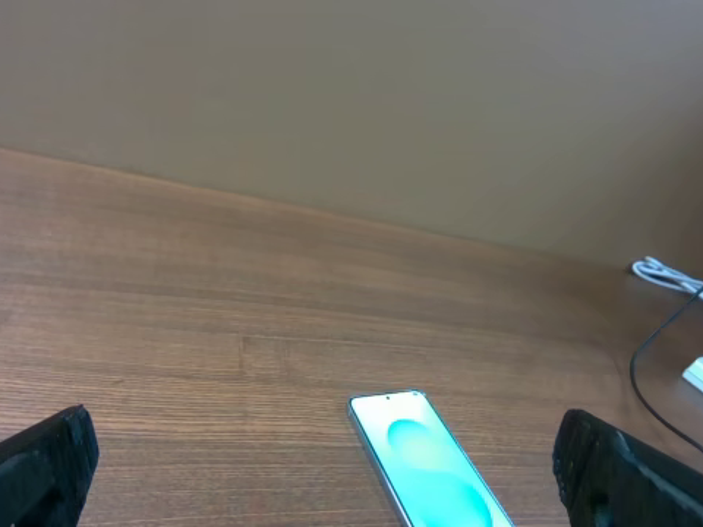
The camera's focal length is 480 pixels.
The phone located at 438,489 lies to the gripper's right.
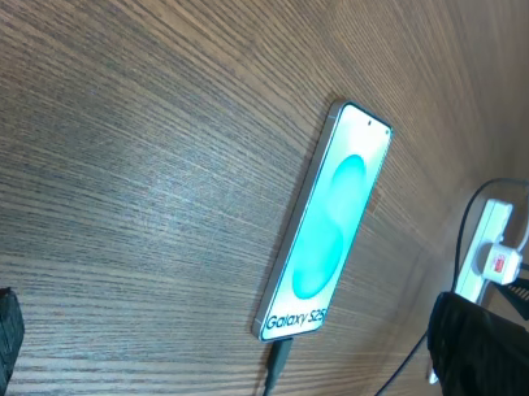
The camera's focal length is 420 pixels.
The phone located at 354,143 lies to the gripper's right.
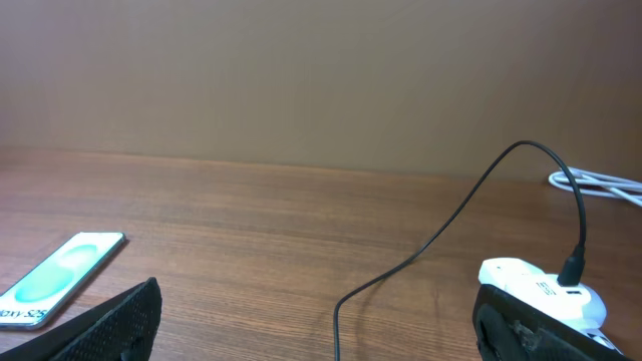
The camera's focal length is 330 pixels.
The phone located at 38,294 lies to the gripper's left.
